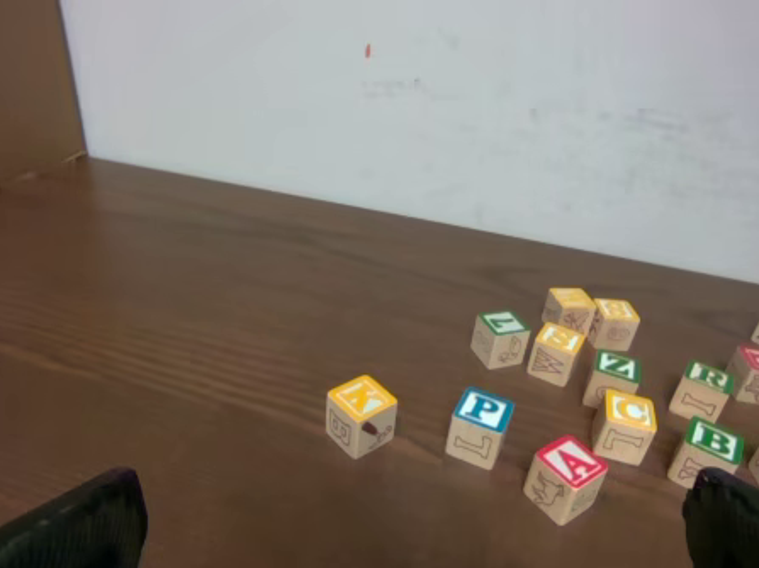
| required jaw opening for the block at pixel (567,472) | 0.039 m |
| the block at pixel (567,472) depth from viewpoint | 0.287 m |
